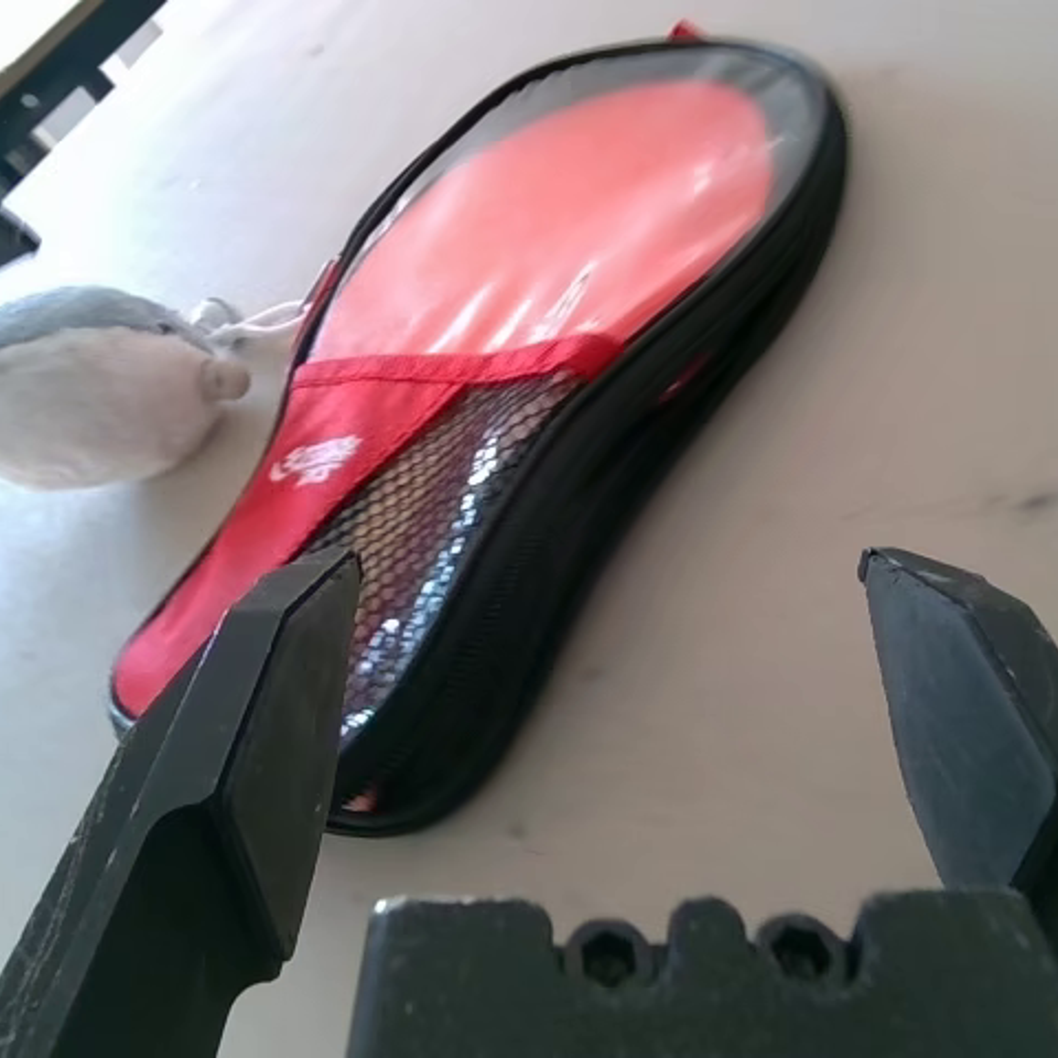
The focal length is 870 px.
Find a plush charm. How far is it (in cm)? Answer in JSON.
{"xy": [80, 386], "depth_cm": 27.4}
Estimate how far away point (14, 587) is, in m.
0.320
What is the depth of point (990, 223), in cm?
20.0
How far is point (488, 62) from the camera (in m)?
0.391
